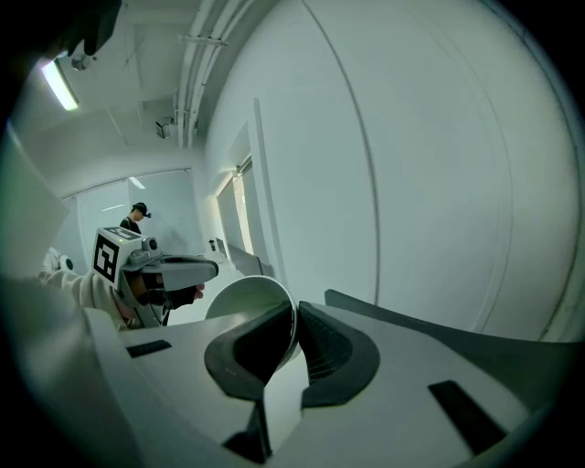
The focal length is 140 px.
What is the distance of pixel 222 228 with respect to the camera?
2.305 m

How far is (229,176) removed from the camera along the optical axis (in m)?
1.463

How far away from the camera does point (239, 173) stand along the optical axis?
1.292 metres

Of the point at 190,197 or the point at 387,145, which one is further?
the point at 190,197

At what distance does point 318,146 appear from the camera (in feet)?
1.232

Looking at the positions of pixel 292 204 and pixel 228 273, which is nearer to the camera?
pixel 292 204

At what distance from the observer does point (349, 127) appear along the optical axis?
29.0cm

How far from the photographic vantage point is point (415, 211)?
238 millimetres

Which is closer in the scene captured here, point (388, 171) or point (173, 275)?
point (173, 275)

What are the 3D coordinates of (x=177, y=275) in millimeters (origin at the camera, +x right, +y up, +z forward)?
(-160, -51, 147)

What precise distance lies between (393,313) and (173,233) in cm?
282.4

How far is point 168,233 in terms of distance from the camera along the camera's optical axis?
71.70 inches

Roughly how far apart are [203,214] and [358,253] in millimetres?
2634

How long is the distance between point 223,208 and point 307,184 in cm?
198.0

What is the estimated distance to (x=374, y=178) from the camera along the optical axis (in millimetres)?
287

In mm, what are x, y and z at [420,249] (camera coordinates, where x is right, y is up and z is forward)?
(267, -27, 244)

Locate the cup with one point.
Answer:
[246, 303]

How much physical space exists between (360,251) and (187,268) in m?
0.378
